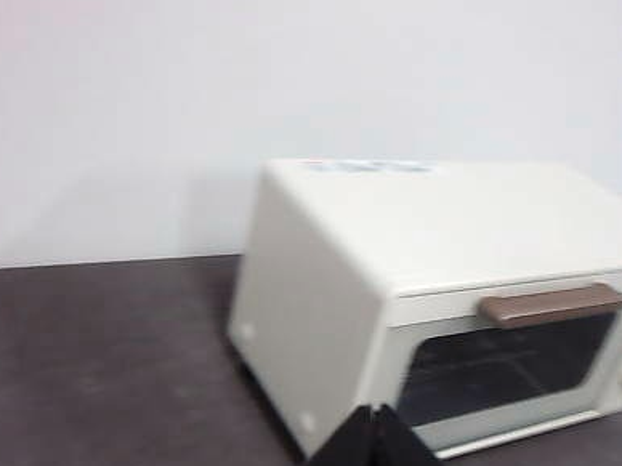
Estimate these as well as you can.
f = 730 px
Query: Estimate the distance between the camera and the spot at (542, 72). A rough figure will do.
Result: Maybe 0.96 m.
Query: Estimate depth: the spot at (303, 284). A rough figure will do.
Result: It's roughly 0.55 m from the lens.
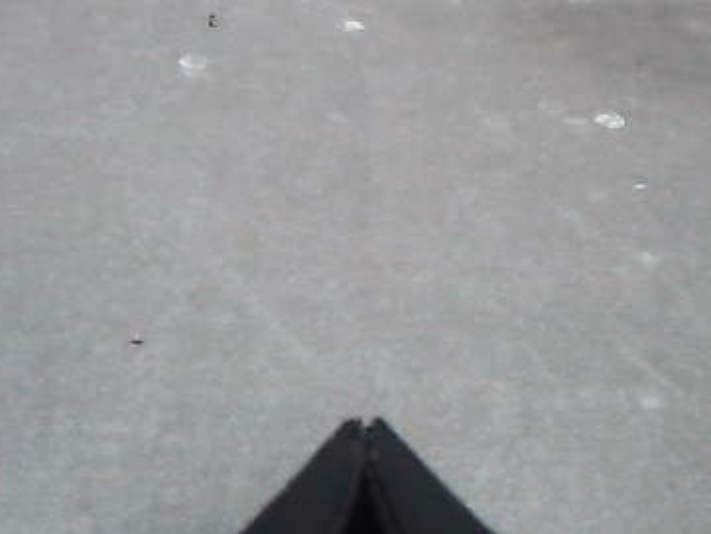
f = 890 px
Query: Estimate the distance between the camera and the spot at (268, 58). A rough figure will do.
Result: Maybe 0.45 m.
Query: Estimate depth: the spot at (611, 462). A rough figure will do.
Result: It's roughly 0.27 m from the lens.
